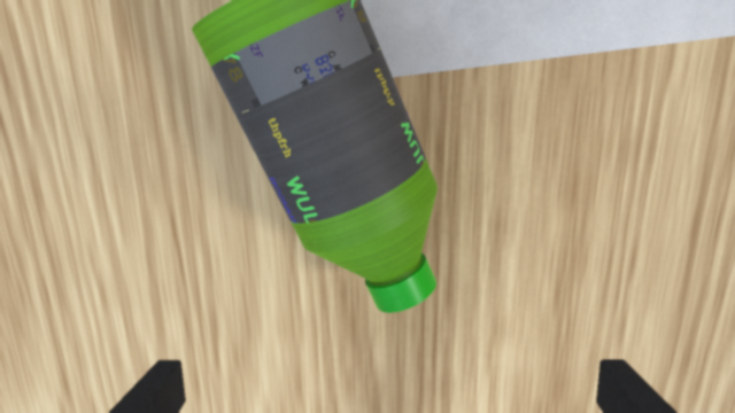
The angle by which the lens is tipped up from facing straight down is 19°.
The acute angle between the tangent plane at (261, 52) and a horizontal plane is 10°.
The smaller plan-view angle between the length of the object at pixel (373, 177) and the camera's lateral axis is 66°.
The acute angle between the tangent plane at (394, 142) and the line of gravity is 41°.
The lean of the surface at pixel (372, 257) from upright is 55°.
